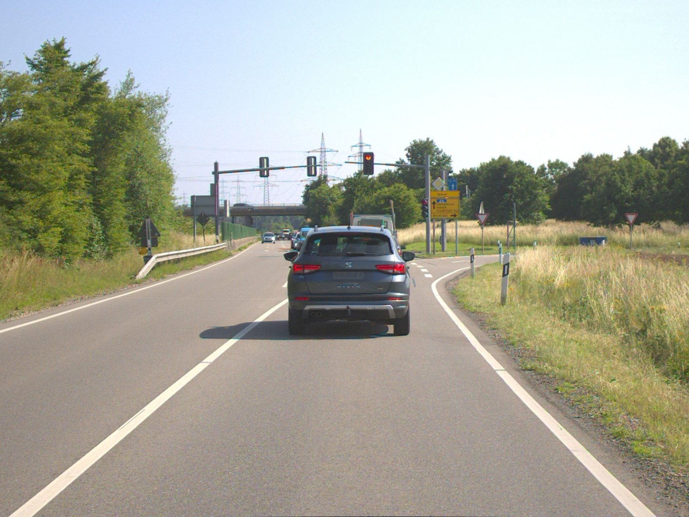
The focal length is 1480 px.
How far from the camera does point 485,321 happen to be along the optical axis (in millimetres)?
25280

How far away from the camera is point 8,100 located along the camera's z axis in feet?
146

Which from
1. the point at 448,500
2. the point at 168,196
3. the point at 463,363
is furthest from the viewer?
the point at 168,196

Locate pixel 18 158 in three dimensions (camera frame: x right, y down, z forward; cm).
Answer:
(-1001, -304, 4546)

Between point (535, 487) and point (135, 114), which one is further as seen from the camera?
point (135, 114)

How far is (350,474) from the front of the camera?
30.2 feet

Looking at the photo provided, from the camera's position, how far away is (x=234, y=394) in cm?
1380

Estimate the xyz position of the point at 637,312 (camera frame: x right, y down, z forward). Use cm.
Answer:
(448, 82, 2246)

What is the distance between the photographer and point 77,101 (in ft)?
151

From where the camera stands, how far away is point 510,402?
1325cm

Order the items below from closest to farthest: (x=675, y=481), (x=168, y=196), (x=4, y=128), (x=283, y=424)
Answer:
(x=675, y=481) → (x=283, y=424) → (x=4, y=128) → (x=168, y=196)

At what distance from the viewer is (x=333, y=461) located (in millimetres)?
9860

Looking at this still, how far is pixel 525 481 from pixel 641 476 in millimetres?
919

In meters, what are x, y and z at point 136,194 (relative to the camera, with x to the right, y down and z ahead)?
(-8.10, -2.47, 57.64)

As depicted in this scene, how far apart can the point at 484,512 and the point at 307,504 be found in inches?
39.2

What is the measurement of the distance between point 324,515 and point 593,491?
178 cm

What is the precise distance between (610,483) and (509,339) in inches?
469

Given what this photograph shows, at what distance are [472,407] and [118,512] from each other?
537cm

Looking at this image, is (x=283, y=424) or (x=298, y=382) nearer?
(x=283, y=424)

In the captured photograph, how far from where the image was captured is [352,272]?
20.7 metres

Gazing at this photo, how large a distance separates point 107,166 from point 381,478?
164ft

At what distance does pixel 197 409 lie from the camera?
12.7 m
